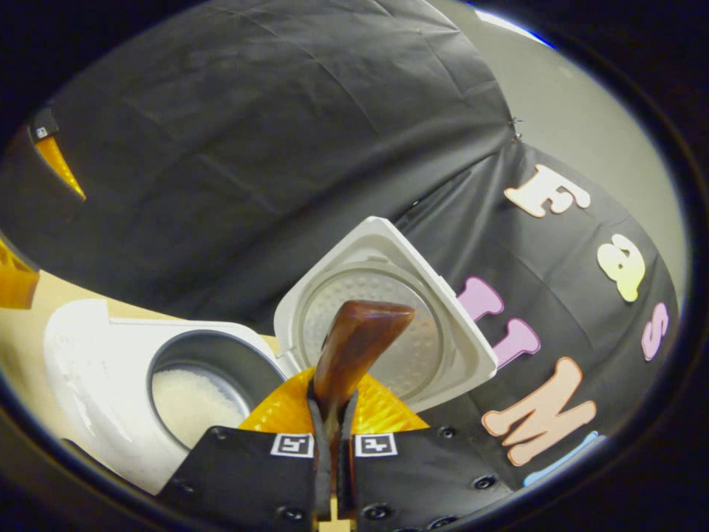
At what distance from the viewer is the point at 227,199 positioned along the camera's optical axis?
57.7 cm

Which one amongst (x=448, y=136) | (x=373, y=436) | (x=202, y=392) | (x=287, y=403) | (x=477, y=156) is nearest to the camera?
(x=373, y=436)

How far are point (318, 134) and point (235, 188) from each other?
11.52 inches

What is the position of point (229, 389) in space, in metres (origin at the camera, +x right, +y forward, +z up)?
(-0.178, 0.265, -0.206)

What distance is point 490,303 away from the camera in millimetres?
572

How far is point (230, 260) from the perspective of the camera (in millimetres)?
642

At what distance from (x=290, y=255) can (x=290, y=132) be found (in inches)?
16.02

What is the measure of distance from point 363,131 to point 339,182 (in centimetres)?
18.5

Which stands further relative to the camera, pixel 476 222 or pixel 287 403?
pixel 476 222

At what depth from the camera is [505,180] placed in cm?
70.4

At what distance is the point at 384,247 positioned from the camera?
9.46 inches

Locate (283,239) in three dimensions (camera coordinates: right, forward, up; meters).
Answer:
(-0.193, 0.628, 0.085)

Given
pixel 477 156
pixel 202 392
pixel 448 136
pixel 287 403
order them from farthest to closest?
1. pixel 477 156
2. pixel 448 136
3. pixel 202 392
4. pixel 287 403

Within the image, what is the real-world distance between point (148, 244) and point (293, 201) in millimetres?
465

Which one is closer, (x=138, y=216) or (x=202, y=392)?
(x=202, y=392)

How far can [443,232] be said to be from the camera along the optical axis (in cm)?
69.4

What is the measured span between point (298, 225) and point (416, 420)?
0.605 m

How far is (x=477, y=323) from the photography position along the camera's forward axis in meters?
0.568

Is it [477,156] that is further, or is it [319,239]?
[477,156]

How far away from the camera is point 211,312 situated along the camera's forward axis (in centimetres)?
67.6

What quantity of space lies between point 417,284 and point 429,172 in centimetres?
60.7

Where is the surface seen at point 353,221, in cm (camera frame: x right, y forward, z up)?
(-0.2, 64.9, 14.1)

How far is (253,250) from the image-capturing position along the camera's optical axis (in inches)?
25.15
